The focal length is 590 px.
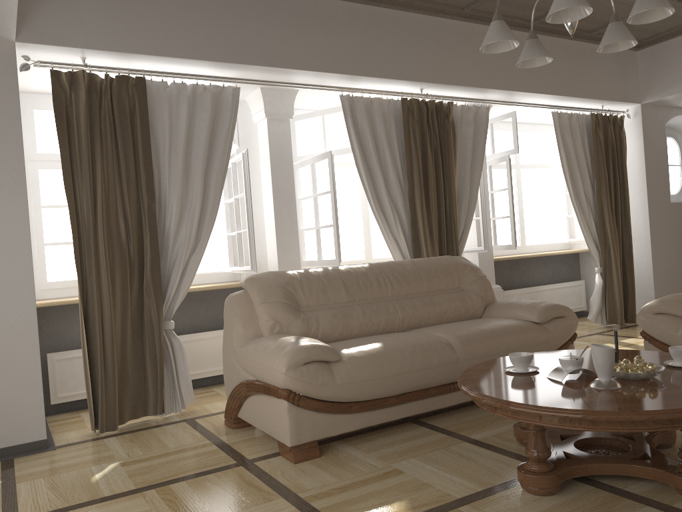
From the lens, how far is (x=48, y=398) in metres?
4.15

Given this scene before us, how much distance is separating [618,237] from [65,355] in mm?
5329

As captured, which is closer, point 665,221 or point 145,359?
point 145,359

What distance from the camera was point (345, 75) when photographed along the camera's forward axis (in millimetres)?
4415

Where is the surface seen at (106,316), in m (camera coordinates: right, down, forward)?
(-1.43, 0.37, 3.59)

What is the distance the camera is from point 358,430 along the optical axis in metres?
3.26

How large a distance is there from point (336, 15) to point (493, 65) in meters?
1.60

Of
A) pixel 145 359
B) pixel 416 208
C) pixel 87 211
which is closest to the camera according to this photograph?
pixel 87 211

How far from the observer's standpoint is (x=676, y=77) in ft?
19.4

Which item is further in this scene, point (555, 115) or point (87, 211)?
point (555, 115)

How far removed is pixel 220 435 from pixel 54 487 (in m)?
0.89

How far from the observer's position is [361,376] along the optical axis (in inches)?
117

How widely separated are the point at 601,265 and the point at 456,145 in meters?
2.25

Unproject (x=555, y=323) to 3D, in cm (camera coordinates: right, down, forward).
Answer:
(135, 42, 373)

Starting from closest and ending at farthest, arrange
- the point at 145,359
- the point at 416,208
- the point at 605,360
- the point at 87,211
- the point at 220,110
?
1. the point at 605,360
2. the point at 87,211
3. the point at 145,359
4. the point at 220,110
5. the point at 416,208

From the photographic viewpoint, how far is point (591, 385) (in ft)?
7.52

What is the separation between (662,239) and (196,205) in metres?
5.02

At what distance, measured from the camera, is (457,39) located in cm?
498

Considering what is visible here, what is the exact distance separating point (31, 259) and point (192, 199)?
3.51 feet

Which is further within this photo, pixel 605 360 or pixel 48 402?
pixel 48 402

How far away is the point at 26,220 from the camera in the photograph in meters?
3.32

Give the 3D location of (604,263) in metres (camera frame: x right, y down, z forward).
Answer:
(2.69, 0.07, 6.04)

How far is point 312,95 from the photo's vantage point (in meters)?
4.92
